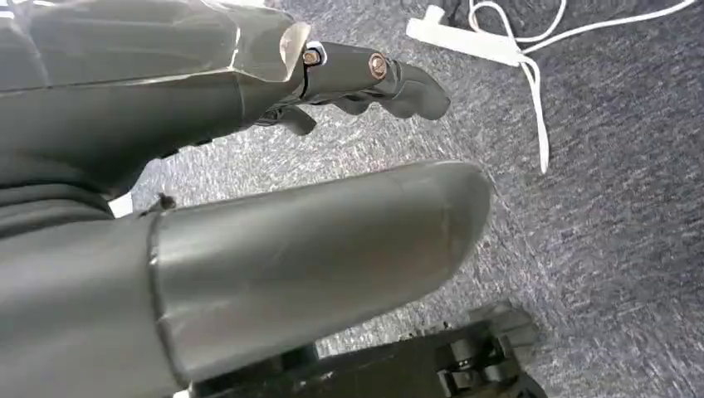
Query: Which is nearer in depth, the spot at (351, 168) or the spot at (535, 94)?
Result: spot at (535, 94)
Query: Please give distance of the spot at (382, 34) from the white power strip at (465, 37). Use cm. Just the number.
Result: 18.9
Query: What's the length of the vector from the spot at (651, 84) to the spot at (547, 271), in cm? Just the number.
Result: 30.6
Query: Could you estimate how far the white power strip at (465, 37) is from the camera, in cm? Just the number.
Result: 66.4
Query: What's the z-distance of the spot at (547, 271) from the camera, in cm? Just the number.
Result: 53.6
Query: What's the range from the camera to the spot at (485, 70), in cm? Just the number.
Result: 64.1
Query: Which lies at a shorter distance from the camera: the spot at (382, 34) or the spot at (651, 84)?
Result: spot at (651, 84)
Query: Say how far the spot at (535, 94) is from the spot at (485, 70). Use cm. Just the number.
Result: 10.4
